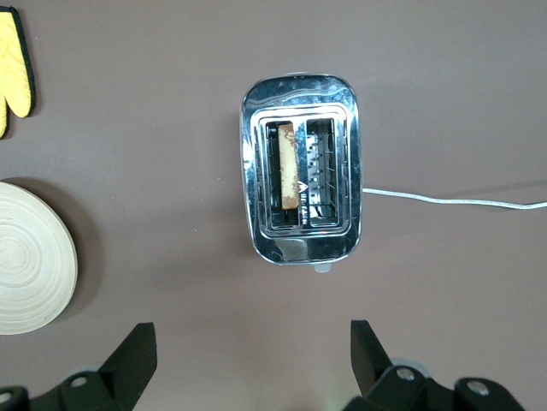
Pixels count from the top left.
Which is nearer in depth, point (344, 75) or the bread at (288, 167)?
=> The bread at (288, 167) is nearer the lens.
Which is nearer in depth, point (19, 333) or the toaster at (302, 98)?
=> The toaster at (302, 98) is nearer the lens.
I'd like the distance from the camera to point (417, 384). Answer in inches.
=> I'd say 3.9 in.
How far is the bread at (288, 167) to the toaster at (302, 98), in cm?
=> Estimated: 8.6 cm.
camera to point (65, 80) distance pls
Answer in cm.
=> Maybe 59.1 cm.
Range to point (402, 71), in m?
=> I'd estimate 0.567 m.
